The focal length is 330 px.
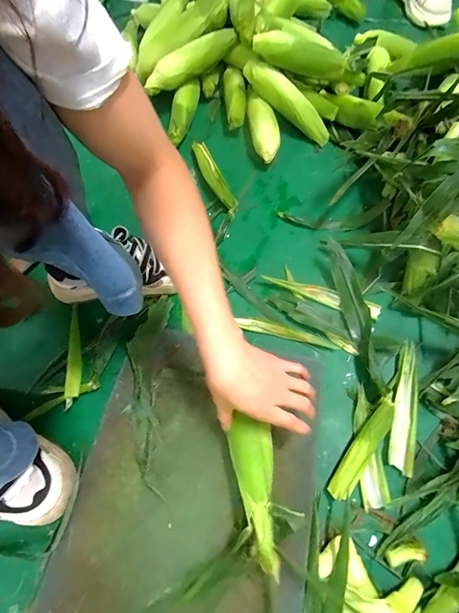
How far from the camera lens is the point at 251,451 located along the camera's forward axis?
410 millimetres

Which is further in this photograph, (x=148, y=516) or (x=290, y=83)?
(x=290, y=83)

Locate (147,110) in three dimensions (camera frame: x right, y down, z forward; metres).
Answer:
(-0.072, -0.171, 0.290)

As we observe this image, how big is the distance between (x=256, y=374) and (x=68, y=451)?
326 millimetres

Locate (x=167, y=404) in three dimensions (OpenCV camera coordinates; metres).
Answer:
(-0.093, 0.147, 0.501)

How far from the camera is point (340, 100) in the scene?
73.4 centimetres

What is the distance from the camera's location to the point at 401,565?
42.4 centimetres

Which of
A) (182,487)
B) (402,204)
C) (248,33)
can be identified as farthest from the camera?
(248,33)

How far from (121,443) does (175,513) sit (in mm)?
118

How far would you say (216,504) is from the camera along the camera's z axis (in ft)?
1.440

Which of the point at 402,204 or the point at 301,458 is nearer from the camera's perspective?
the point at 301,458

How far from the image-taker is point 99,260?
0.320 m

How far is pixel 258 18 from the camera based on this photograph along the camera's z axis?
2.169 feet

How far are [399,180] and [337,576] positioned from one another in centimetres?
57.1

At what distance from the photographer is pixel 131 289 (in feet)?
1.331

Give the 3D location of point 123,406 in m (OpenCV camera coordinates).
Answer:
(-0.157, 0.148, 0.495)

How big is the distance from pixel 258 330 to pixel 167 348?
154mm

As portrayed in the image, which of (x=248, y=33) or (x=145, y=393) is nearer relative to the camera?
(x=145, y=393)

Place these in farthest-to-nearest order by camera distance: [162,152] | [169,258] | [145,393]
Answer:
[145,393], [169,258], [162,152]

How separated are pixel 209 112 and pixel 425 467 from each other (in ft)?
2.727

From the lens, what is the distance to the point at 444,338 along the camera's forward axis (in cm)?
54.6

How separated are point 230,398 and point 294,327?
224 millimetres

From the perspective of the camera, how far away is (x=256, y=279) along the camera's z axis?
60.6 centimetres
